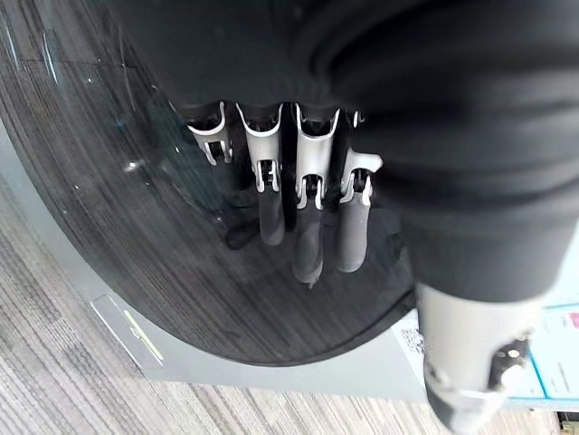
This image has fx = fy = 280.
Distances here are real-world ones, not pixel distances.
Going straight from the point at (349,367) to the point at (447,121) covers 22.3 centimeters.
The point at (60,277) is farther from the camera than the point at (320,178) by 36.9 centimeters.
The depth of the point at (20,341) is 42.3 centimeters.
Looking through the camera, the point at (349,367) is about 23.1 centimeters away.
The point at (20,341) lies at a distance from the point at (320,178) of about 55.9 centimeters.
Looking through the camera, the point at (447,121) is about 4.9 centimeters away.
